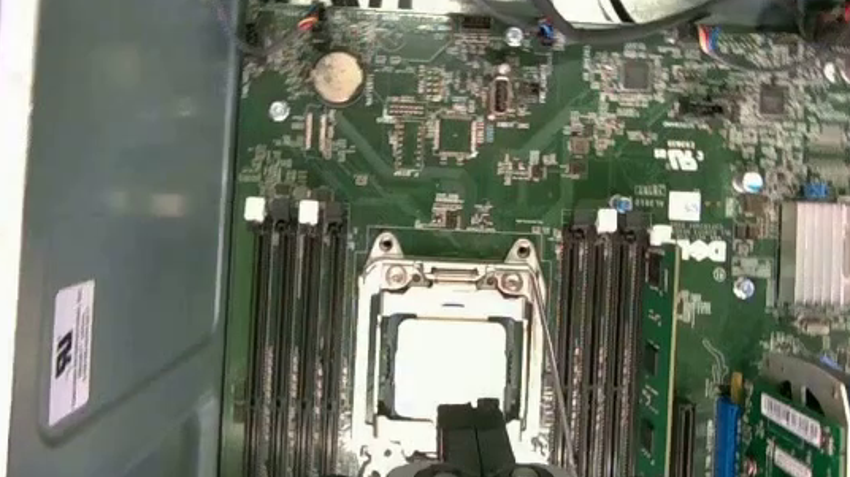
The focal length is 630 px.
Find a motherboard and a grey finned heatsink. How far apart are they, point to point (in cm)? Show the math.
Motherboard: pixel (655, 248), depth ≈ 24.3 cm
Grey finned heatsink: pixel (839, 244), depth ≈ 25.1 cm
Gap in the image plane ≈ 7.7 cm
Depth gap = 25.1 - 24.3 = 0.8 cm
Distance = √(gap in the image plane² + depth gap²) = √(7.7² + 0.8²) = 7.7 cm
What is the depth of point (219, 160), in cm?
24.3
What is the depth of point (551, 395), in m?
0.25
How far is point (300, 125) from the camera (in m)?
0.26
